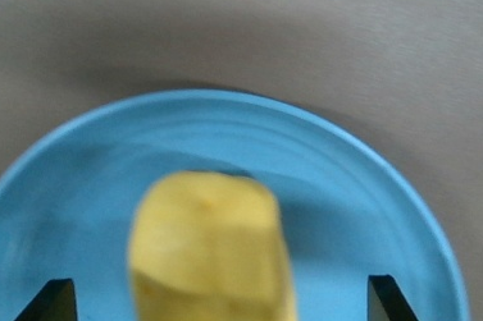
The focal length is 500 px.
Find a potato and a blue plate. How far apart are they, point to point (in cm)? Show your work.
Potato: at (215, 293), depth: about 15.7 cm
Blue plate: at (355, 187), depth: about 18.8 cm
Offset across the image: about 5.8 cm
Depth offset = 18.8 - 15.7 = 3.1 cm
Total distance = sqrt(offset across the image^2 + depth offset^2) = sqrt(5.8^2 + 3.1^2) = 6.6 cm
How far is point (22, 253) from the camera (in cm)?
20.0
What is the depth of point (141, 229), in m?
0.165
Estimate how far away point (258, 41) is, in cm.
19.5
